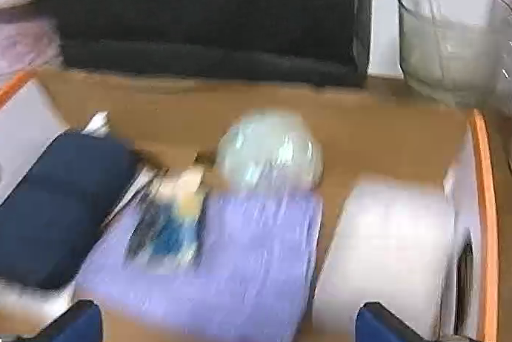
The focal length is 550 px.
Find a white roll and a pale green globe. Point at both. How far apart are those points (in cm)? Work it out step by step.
White roll: pixel (386, 254), depth ≈ 27.3 cm
Pale green globe: pixel (269, 150), depth ≈ 31.5 cm
Gap across the image ≈ 8.0 cm
Depth gap = 31.5 - 27.3 = 4.2 cm
Straight-line distance = √(gap across the image² + depth gap²) = √(8.0² + 4.2²) = 9.0 cm
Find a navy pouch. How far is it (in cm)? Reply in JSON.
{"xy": [52, 220], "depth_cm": 31.0}
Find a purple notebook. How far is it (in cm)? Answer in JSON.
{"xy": [230, 268], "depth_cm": 29.5}
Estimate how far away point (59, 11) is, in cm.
42.0
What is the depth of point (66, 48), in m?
0.442
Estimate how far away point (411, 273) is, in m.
0.265
